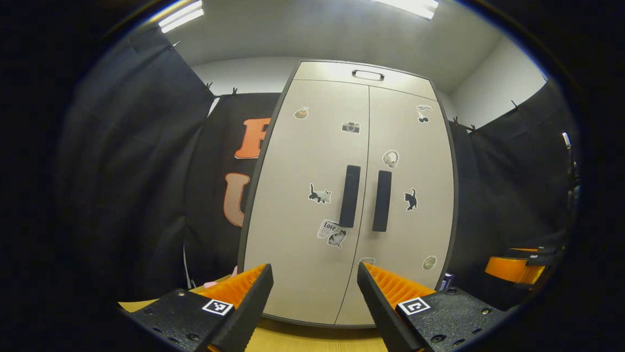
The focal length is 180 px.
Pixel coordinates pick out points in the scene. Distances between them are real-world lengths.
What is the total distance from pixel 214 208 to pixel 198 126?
1.993ft

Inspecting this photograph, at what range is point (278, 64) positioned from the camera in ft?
5.751

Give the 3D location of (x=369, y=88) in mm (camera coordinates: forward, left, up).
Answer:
(469, -177, 316)

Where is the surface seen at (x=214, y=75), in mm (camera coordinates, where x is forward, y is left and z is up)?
(1723, 1337, 1563)

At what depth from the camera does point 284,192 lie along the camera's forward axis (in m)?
0.384

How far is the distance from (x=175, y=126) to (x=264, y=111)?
22.64 inches

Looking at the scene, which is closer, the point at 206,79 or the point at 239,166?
the point at 239,166

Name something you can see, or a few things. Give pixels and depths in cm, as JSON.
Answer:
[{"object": "cabinet", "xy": [323, 71], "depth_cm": 51.8}]

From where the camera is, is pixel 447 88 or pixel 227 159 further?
pixel 447 88

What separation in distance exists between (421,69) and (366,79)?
2.098 m

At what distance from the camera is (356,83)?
48.3 cm

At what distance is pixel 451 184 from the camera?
353 millimetres

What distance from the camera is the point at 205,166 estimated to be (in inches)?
36.07

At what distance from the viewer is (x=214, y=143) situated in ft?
3.206

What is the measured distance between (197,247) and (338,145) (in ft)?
3.166

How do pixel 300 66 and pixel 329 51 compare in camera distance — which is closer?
pixel 300 66

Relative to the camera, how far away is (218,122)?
3.377 ft

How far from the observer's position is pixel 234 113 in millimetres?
1059
